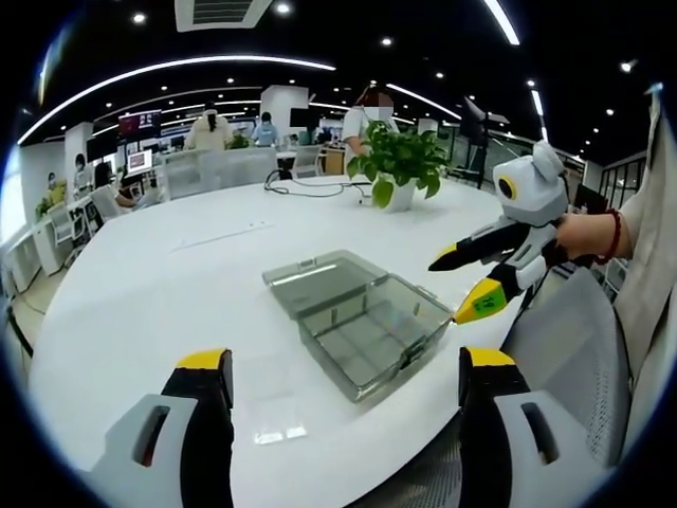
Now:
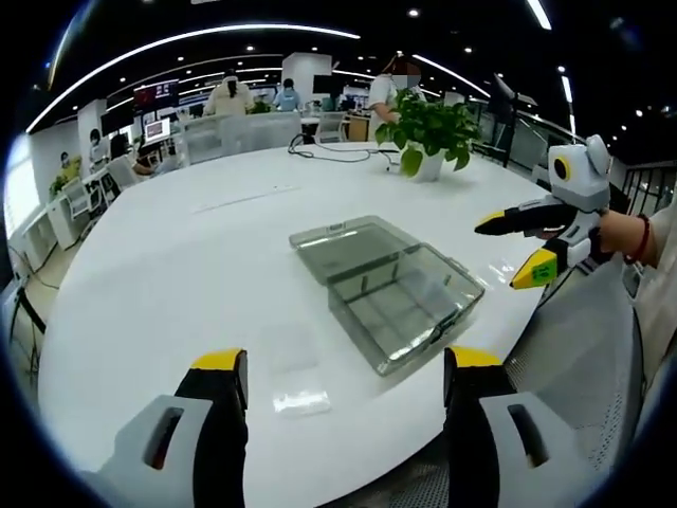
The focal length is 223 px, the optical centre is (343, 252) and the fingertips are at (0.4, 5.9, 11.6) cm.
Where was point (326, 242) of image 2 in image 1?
[297, 279]
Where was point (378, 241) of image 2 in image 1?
[347, 275]
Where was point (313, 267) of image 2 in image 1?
[284, 302]
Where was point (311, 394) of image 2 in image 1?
[287, 422]
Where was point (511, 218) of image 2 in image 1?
[463, 250]
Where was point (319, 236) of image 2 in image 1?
[291, 273]
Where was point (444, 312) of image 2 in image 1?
[413, 339]
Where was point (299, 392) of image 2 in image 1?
[276, 420]
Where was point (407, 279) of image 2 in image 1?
[377, 310]
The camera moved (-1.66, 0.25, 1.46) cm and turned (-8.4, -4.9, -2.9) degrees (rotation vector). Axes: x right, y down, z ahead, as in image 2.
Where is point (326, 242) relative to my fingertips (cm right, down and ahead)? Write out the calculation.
In image 1: (297, 279)
Lens distortion: small
Corrected for the turn = (297, 279) rotated by (8.4, 4.9, 2.9) degrees = (316, 244)
Parallax in x = 316 − 326 = -10 px
Pixels from centre = 316 − 343 = -27 px
Depth = (focal length × move right − pixels from centre × move ahead) / parallax = (223 × (-1.66) − (-27) × 1.46) / (-10) = (-370.18 − (-39.42)) / (-10) = -330.76 / (-10) = 33.1 cm
Right of the camera = (x − centre x) × depth / focal length = (326 − 343) × 33.1 / 223 = -2.5 cm
Down from the camera = (y − centre y) × depth / focal length = (242 − 252) × 33.1 / 223 = -1.5 cm
Offset = (right, down, depth) − fingertips = (-2.5, -1.5, 33.1) − (0.4, 5.9, 11.6) = (-2.9, -7.4, 21.5) cm
Would closing now pinch that exact spot? no
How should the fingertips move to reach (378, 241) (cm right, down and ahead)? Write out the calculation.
In image 1: (347, 275)
Lens distortion: small
Corrected for the turn = (347, 275) rotated by (8.4, 4.9, 2.9) degrees = (366, 243)
Parallax in x = 366 − 378 = -12 px
Pixels from centre = 366 − 343 = 23 px
Depth = (focal length × move right − pixels from centre × move ahead) / parallax = (223 × (-1.66) − 23 × 1.46) / (-12) = (-370.18 − 33.58) / (-12) = -403.76 / (-12) = 33.6 cm
Right of the camera = (x − centre x) × depth / focal length = (378 − 343) × 33.6 / 223 = 5.3 cm
Down from the camera = (y − centre y) × depth / focal length = (241 − 252) × 33.6 / 223 = -1.7 cm
Offset = (right, down, depth) − fingertips = (5.3, -1.7, 33.6) − (0.4, 5.9, 11.6) = (4.9, -7.6, 22.0) cm
Would closing now pinch that exact spot? no
